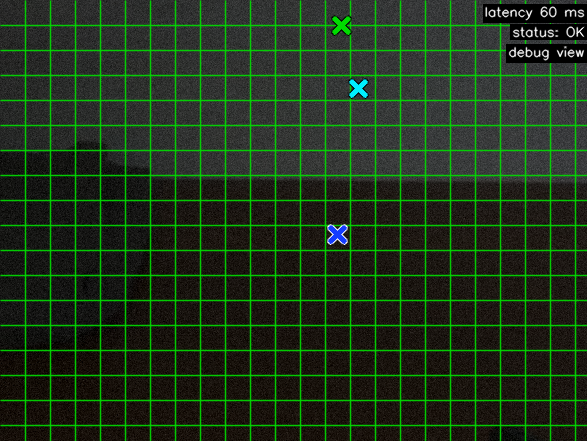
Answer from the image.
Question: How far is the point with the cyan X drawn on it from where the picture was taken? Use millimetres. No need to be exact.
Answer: About 608 millimetres from the camera.

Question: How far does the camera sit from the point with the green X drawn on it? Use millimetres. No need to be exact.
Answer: Roughly 579 millimetres from the viewpoint.

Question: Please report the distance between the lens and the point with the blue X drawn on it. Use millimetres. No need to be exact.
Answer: Roughly 539 millimetres from the viewpoint.

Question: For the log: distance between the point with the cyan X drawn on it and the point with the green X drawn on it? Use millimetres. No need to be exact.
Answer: I get 63 millimetres.

